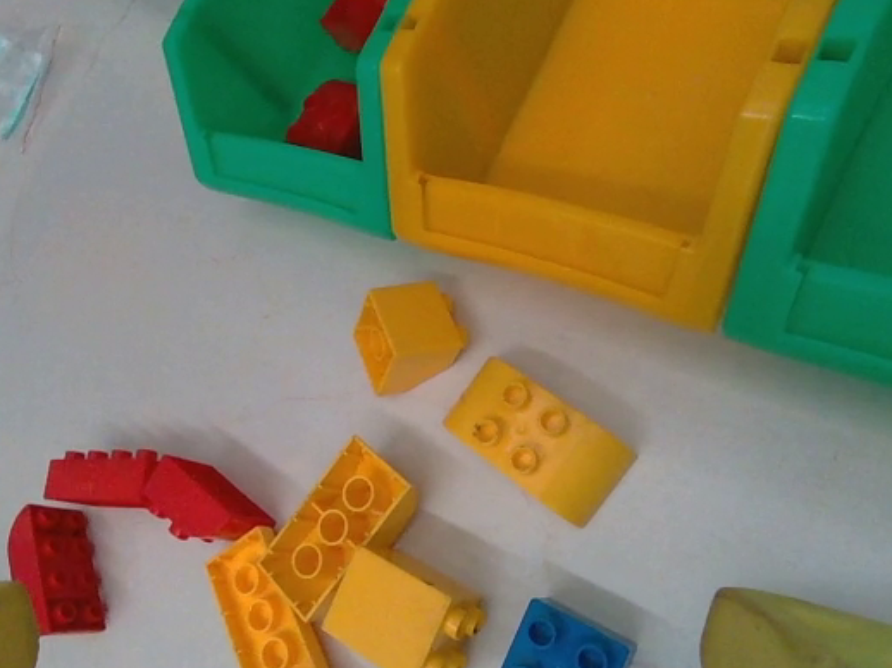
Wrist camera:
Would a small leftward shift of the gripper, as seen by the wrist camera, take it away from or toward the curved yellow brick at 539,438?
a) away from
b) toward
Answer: a) away from
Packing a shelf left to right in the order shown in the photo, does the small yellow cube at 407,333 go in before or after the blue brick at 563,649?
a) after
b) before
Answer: b) before
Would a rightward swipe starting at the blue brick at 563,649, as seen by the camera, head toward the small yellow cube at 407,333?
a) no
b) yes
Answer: a) no
